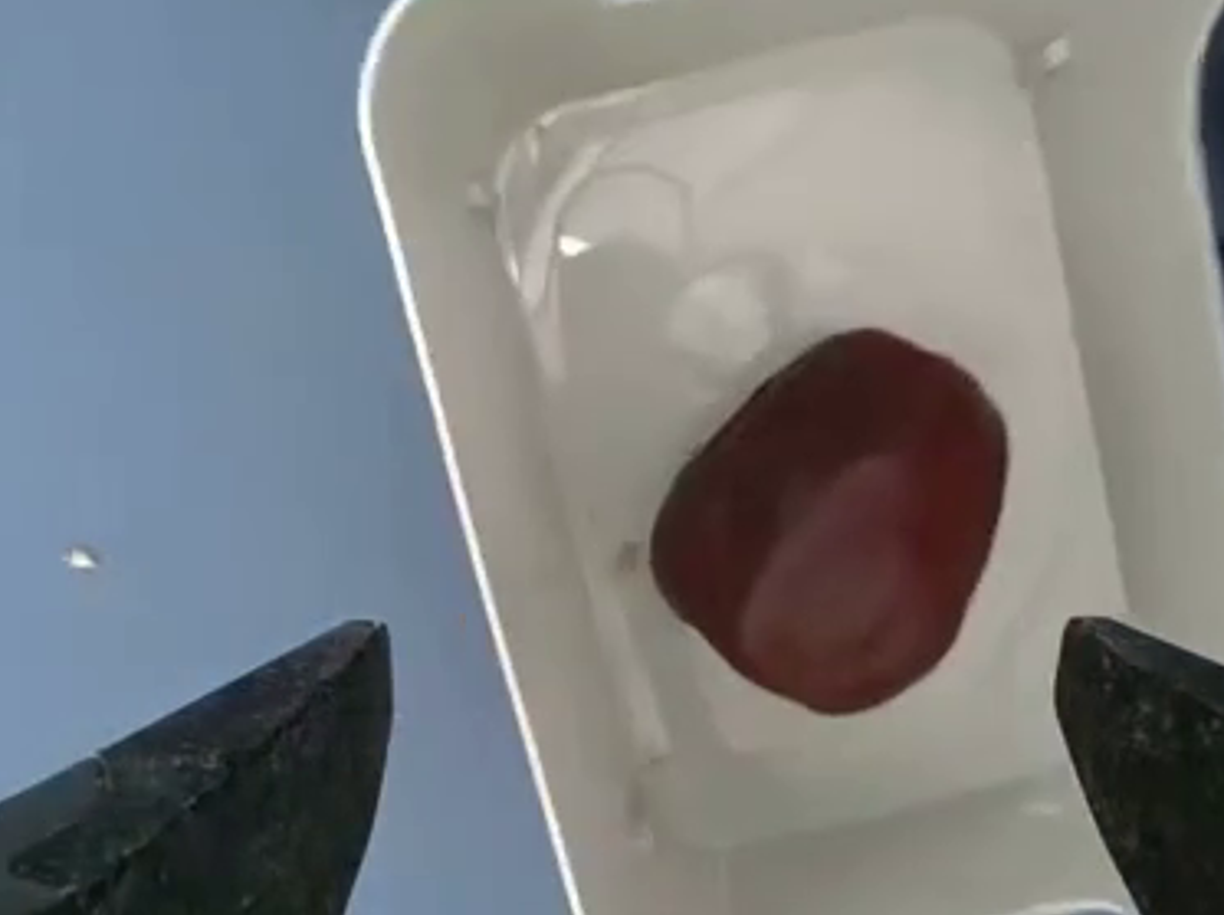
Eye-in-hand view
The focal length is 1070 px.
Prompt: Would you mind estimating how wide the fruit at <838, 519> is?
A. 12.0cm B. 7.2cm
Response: B

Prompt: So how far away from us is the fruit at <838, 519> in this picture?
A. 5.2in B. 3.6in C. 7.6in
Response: C

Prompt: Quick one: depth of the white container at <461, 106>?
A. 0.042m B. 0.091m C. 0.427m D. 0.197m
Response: D

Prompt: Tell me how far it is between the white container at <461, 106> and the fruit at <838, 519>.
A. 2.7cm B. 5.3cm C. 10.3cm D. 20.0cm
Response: C

